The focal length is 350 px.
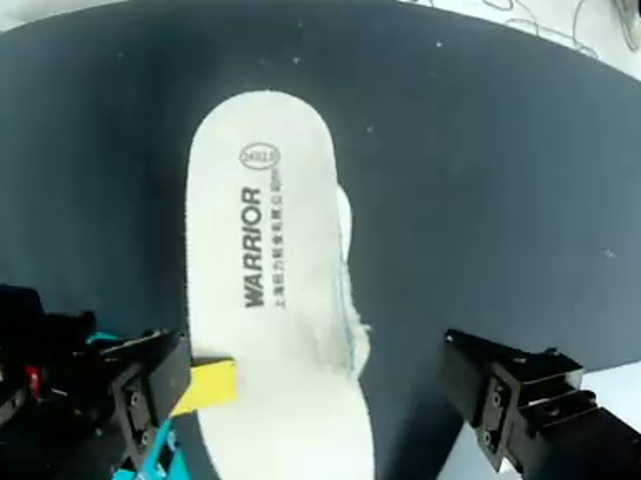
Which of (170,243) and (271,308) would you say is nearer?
(271,308)

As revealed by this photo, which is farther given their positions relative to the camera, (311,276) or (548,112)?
(548,112)

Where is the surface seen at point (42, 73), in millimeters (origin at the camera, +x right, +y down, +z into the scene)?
(-315, -181, 269)

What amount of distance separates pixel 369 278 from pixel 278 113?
0.21 metres

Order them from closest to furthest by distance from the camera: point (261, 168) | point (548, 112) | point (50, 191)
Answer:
point (261, 168) → point (548, 112) → point (50, 191)

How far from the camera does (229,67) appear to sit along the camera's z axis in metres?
0.27

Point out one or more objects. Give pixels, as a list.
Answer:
- shoe (349, 281)

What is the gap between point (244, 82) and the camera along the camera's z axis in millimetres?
274

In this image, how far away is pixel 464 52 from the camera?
258 mm

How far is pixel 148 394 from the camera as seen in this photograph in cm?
7.5

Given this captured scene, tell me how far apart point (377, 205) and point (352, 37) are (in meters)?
0.15

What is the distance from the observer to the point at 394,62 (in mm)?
264

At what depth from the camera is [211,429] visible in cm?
15.0

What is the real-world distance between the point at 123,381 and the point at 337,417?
0.12 metres

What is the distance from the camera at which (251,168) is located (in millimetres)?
147

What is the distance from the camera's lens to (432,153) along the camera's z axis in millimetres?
287

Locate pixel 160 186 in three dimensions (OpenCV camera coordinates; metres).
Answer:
(-0.151, -0.048, 0.304)

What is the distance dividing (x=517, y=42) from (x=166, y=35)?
32.7 cm
